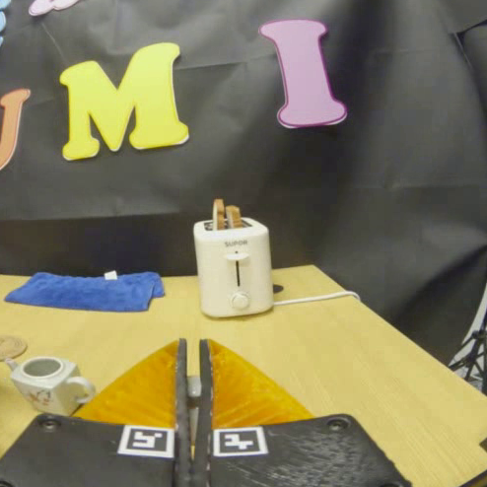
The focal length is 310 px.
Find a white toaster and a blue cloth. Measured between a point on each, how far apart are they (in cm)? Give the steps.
White toaster: pixel (232, 248), depth: about 48.3 cm
Blue cloth: pixel (52, 291), depth: about 63.1 cm
Difference in the image plane: about 41.0 cm
Depth difference = 63.1 - 48.3 = 14.8 cm
Distance = sqrt(difference in the image plane^2 + depth difference^2) = sqrt(41.0^2 + 14.8^2) = 43.6 cm
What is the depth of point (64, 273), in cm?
79.9
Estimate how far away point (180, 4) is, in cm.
72.1
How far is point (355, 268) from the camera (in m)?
0.660
